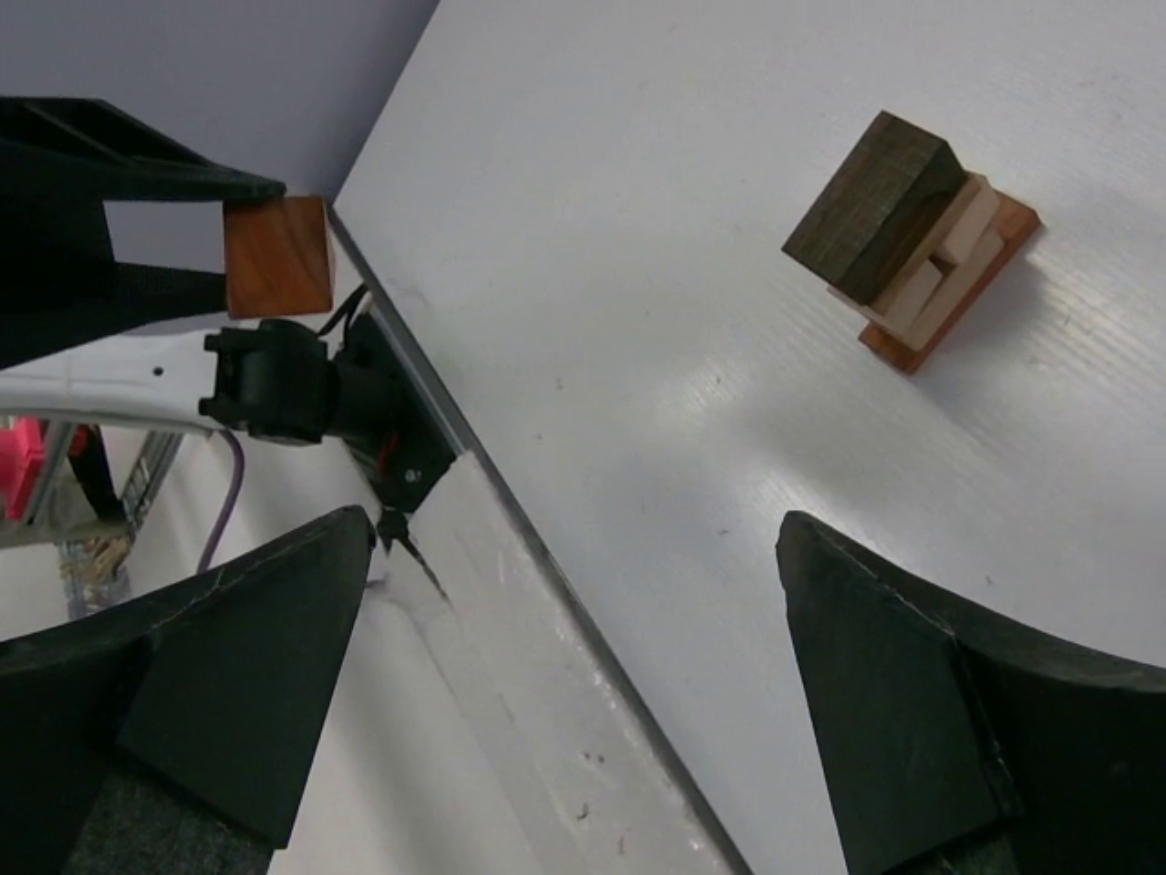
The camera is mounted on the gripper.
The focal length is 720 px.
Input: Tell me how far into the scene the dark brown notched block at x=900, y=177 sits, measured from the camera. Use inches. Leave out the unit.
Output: 10
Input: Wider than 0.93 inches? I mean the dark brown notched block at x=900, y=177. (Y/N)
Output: Y
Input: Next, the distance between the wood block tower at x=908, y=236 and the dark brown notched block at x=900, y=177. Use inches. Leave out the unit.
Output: 1
